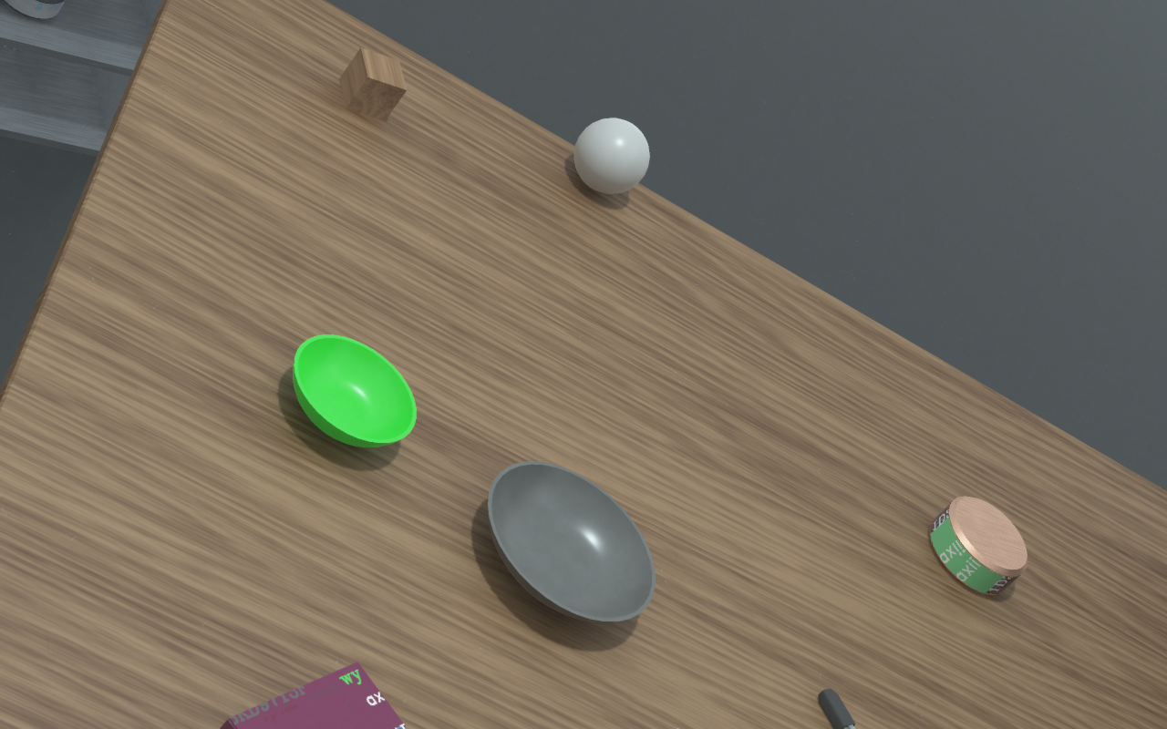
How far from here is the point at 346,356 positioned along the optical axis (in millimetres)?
1748

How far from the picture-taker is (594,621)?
169.7cm

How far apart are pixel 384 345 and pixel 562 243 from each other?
0.919 feet

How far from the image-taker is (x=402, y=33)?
3716mm

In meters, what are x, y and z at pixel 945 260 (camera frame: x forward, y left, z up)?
(4.238, -0.638, 0.184)

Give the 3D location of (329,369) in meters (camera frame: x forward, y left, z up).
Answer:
(1.742, 0.184, -0.004)

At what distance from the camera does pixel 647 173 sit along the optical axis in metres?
3.85

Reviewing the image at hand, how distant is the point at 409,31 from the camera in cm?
373.1

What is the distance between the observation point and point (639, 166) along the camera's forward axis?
6.880 feet

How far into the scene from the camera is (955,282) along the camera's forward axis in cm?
420.1

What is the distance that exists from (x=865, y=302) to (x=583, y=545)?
225.6cm

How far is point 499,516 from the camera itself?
173.6 centimetres

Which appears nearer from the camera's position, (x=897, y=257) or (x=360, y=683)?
(x=360, y=683)

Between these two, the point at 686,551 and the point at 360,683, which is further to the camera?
the point at 686,551

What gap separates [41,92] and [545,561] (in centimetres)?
159.1

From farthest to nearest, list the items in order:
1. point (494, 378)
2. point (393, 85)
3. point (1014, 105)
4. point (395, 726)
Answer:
point (1014, 105) > point (393, 85) > point (494, 378) > point (395, 726)

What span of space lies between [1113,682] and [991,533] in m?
0.17
